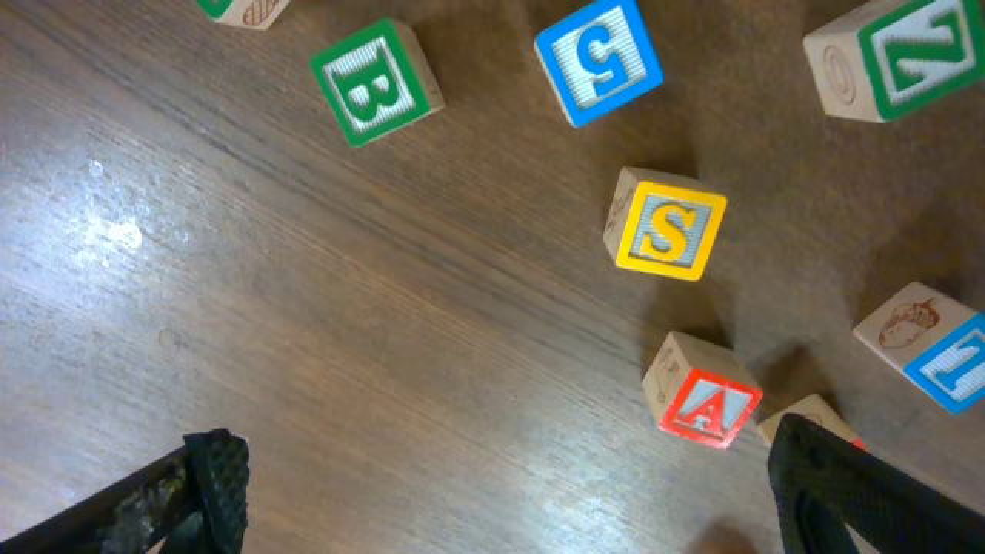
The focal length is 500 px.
- How far apart are the jaw tips and the cube near (x=894, y=54), in inches? A rough figure will do. Digits only.
= 6
- How far apart are the jaw tips and the small block near (x=665, y=216), in inches? A rough figure will do. Digits only.
= 4
